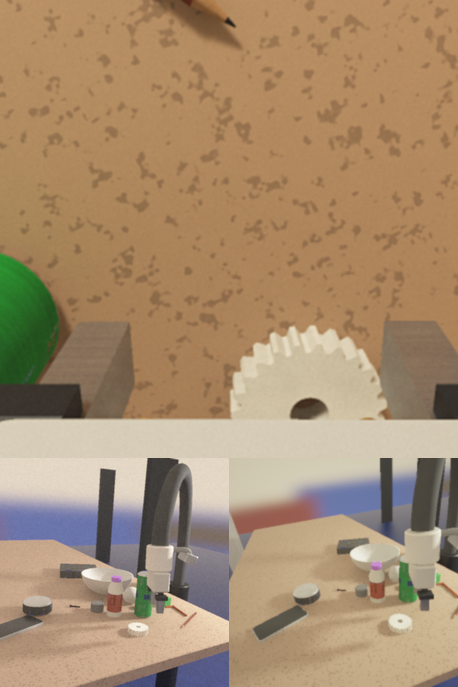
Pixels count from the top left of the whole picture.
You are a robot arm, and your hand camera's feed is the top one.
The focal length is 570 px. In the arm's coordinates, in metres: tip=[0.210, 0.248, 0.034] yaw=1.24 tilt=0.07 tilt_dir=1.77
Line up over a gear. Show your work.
Gear: at (306, 376)
Spot straight below the gripper: (246, 271)
Offset right in the picture ~ 0.020 m
Offset up in the picture ~ -0.034 m
Picture right, in the arm's axes = (cos(yaw), sin(yaw)) = (cos(1.24), sin(1.24)) = (0.325, 0.946)
Picture up, in the arm's axes = (-sin(yaw), cos(yaw)) = (-0.946, 0.325)
Move = offset right * picture right + offset up * picture up = 0.020 * (0.325, 0.946) + (-0.034) * (-0.946, 0.325) = (0.039, 0.008) m
Goal = tip + move = (0.210, 0.248) + (0.039, 0.008) = (0.249, 0.256) m
Distance to move = sqrt(0.039**2 + 0.008**2) = 0.040 m
Lined up before moving (within 0.02 m)? 0.040 >= 0.02, so no
